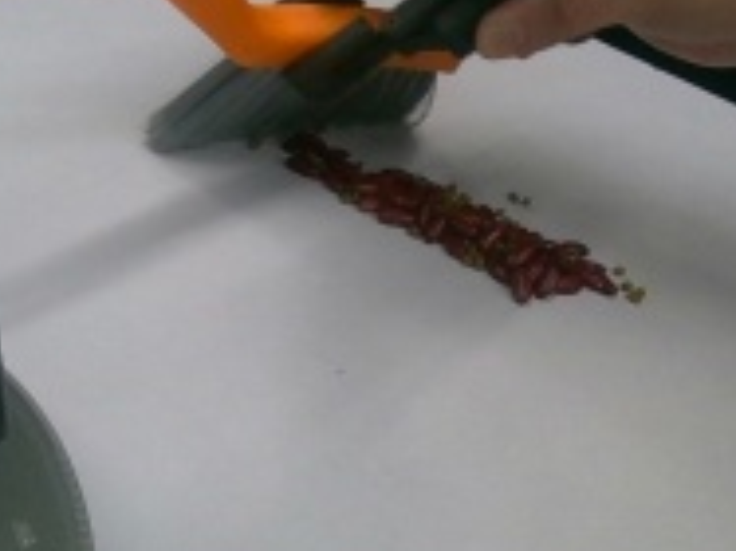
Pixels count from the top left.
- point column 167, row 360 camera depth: 25.7 centimeters
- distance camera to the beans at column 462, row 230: 36.1 centimeters
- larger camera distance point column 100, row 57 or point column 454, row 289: Point column 100, row 57
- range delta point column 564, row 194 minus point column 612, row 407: 11.7 centimeters
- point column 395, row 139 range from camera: 41.2 centimeters
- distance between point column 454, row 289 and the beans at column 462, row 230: 4.1 centimeters
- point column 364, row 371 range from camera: 27.7 centimeters
